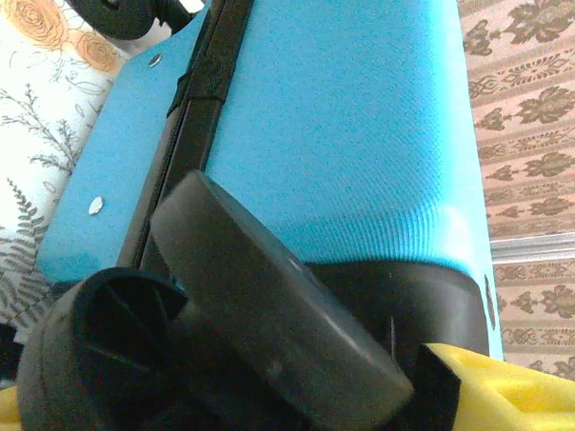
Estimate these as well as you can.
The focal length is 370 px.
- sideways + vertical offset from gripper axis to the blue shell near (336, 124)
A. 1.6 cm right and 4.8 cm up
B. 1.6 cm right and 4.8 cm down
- A
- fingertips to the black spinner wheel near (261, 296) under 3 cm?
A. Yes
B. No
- B
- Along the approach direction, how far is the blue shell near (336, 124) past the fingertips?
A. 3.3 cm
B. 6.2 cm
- B
